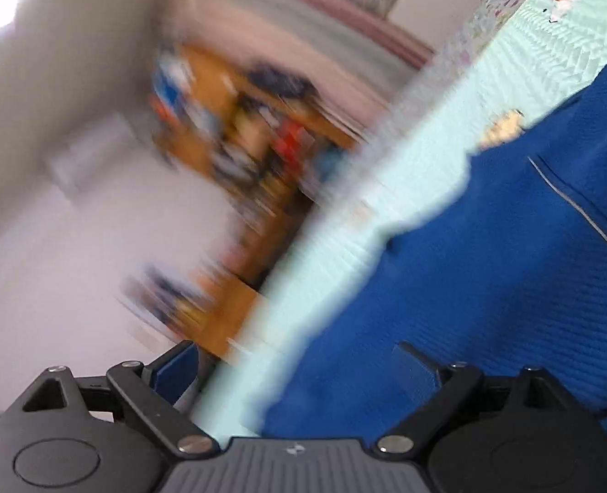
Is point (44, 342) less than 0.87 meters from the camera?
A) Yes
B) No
B)
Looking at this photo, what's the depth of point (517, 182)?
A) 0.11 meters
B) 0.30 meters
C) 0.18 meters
C)
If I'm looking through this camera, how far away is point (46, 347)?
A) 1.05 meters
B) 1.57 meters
B)
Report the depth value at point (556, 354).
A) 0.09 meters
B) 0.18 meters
A)
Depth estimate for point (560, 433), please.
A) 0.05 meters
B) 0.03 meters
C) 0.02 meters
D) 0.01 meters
A)
